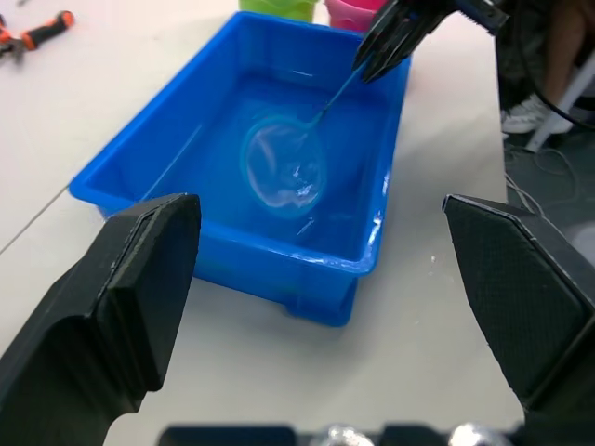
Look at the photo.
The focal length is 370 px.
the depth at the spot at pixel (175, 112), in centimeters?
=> 29.9
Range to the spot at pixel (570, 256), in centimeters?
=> 6.2
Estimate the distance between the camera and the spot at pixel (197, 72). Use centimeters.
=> 32.0
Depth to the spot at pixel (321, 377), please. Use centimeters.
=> 23.0
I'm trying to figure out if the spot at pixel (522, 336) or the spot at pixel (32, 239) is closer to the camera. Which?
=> spot at pixel (522, 336)
